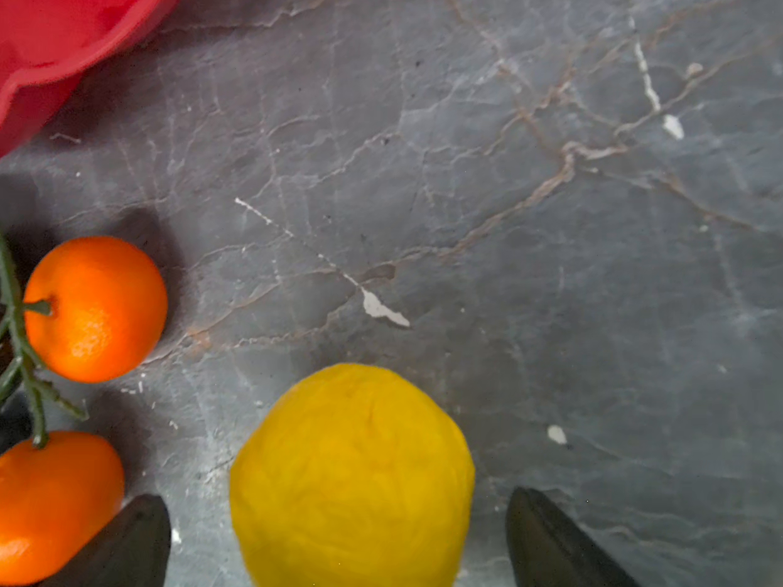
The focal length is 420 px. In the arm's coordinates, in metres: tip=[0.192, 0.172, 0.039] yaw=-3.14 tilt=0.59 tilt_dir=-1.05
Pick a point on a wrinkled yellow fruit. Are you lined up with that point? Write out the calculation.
Wrinkled yellow fruit: at (352, 476)
Where the gripper would land: (332, 512)
Error right in the picture ≈ 0.007 m
Error up in the picture ≈ 0.012 m
Picture right, in the arm's axes = (cos(yaw), sin(yaw)) = (cos(-3.14), sin(-3.14)) = (-1.000, -0.002)
Picture up, in the arm's axes = (-sin(yaw), cos(yaw)) = (0.002, -1.000)
Move = error right × picture right + error up × picture up = 0.007 × (-1.000, -0.002) + 0.012 × (0.002, -1.000) = (-0.007, -0.012) m
Target = tip + move = (0.192, 0.172) + (-0.007, -0.012) = (0.185, 0.160) m
Distance to move = √((-0.007)² + (-0.012)²) = 0.014 m
Lined up (within 0.02 m)? 0.014 < 0.02, so yes
